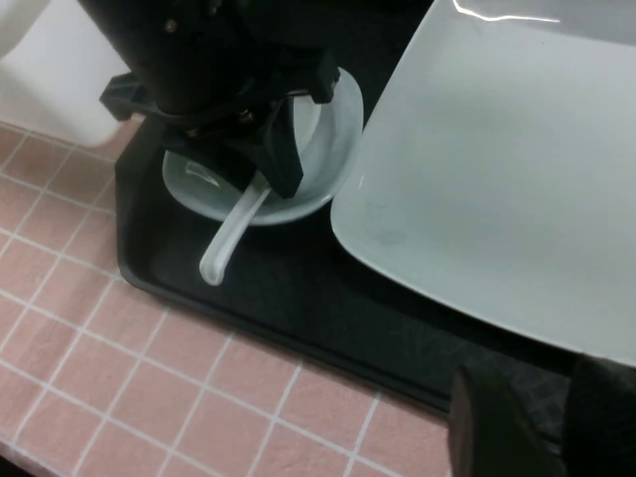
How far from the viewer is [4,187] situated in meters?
0.463

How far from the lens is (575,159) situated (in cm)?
37.5

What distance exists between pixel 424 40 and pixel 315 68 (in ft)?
0.534

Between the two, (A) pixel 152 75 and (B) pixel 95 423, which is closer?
(A) pixel 152 75

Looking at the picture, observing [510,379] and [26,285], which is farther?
[26,285]

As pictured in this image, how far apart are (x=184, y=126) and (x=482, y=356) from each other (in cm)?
20.4

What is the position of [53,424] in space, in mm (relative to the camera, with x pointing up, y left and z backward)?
(-115, 162, -367)

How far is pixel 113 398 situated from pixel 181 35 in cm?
22.3

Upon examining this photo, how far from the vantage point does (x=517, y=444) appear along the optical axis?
85 mm

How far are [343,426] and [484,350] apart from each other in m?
0.090

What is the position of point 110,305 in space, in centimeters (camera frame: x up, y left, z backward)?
(-4.4, 13.8, -39.8)

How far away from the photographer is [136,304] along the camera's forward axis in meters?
0.394

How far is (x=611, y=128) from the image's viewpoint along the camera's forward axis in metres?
0.380

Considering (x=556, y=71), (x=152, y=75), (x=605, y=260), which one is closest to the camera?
(x=152, y=75)

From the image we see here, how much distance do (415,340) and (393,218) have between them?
79 millimetres

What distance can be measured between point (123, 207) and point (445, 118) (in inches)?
8.86

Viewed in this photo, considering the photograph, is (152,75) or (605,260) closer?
(152,75)

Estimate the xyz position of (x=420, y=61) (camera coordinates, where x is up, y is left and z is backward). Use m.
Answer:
(0.121, -0.070, -0.417)

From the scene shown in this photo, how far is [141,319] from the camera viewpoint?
389 millimetres

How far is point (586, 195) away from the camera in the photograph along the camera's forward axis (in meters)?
0.363

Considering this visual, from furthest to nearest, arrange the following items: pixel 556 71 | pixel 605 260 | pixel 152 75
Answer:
pixel 556 71 → pixel 605 260 → pixel 152 75

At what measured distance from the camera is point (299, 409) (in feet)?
1.126

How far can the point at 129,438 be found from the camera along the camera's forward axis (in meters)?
0.355
